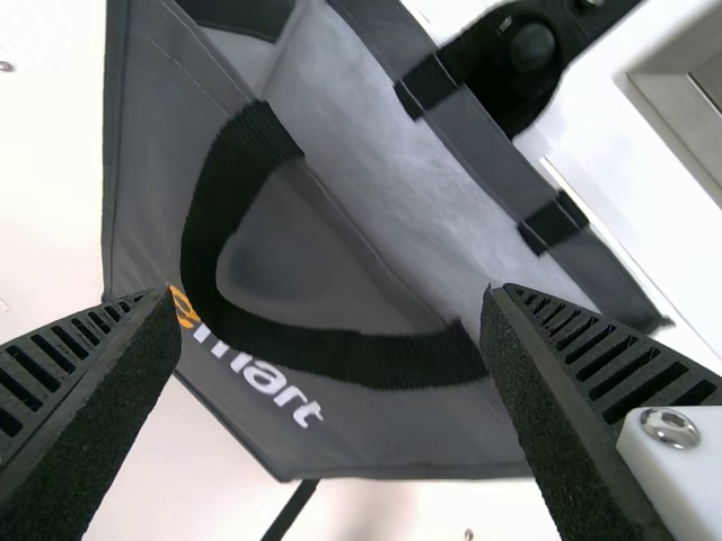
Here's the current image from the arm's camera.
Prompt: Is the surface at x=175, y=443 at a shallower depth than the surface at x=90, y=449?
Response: No

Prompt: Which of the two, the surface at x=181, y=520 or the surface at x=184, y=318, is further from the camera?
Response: The surface at x=181, y=520

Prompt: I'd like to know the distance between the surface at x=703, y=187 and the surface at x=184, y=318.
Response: 16.8 inches

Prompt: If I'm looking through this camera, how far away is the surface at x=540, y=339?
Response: 3.5 inches

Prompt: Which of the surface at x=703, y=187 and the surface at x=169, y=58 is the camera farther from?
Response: The surface at x=703, y=187

